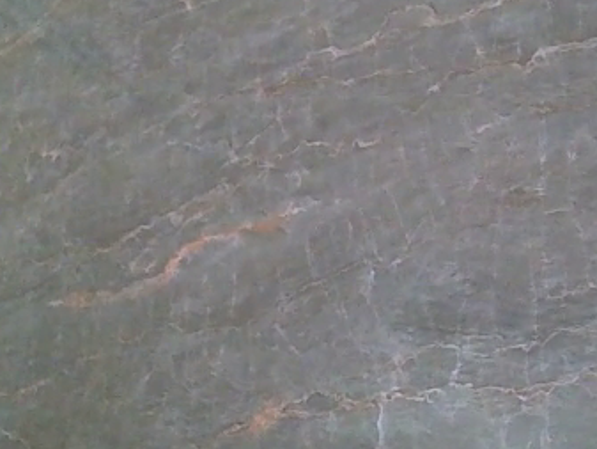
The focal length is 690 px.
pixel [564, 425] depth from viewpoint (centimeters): 24
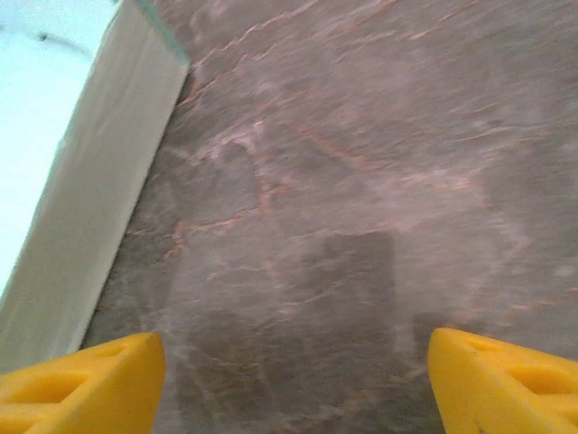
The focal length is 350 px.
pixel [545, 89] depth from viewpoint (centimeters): 11
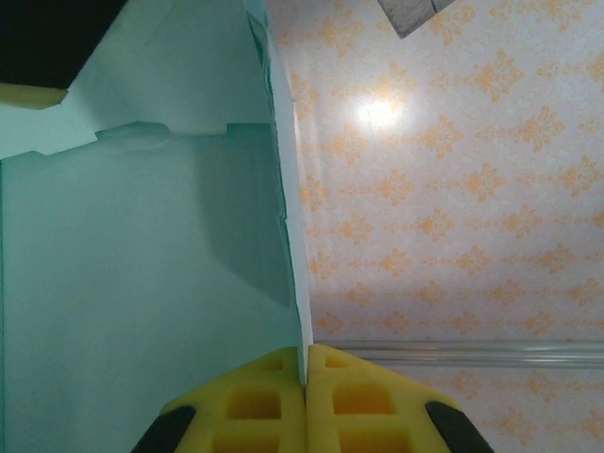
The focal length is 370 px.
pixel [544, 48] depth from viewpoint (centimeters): 42
